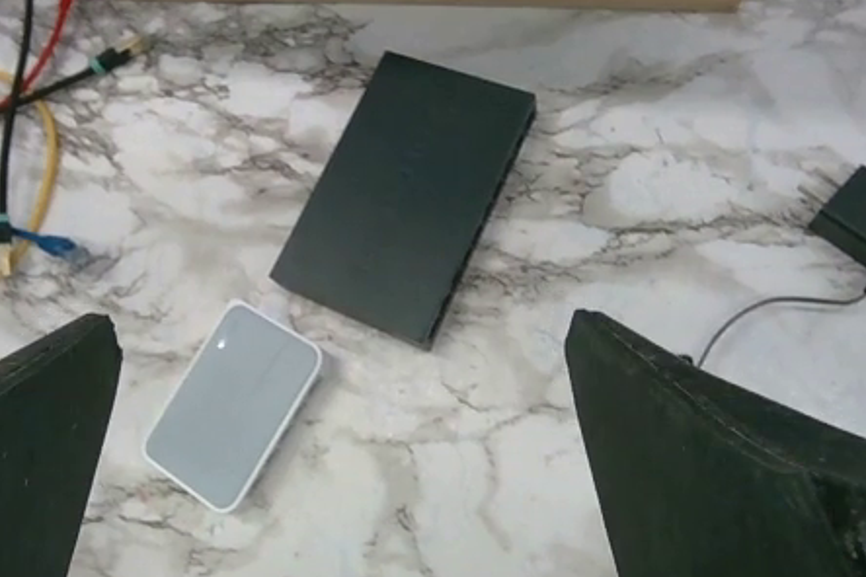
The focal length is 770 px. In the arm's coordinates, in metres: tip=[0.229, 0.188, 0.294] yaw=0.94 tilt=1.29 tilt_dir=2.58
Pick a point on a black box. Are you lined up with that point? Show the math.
Black box: pixel (381, 242)
Spot straight below the gripper: (503, 476)
Gap right in the image ≈ -0.055 m
Gap up in the image ≈ 0.126 m
Image right, in the arm's axes = (cos(yaw), sin(yaw)) = (cos(0.94), sin(0.94)) = (0.590, 0.808)
Image up, in the arm's axes = (-sin(yaw), cos(yaw)) = (-0.808, 0.590)
Move = gap right · image right + gap up · image up = -0.055 · (0.590, 0.808) + 0.126 · (-0.808, 0.590) = (-0.134, 0.030) m
New position = tip + move = (0.229, 0.188) + (-0.134, 0.030) = (0.095, 0.218) m
Distance to move = √((-0.134)² + 0.030²) = 0.137 m
Lined up (within 0.02 m)? 0.137 ≥ 0.02, so no
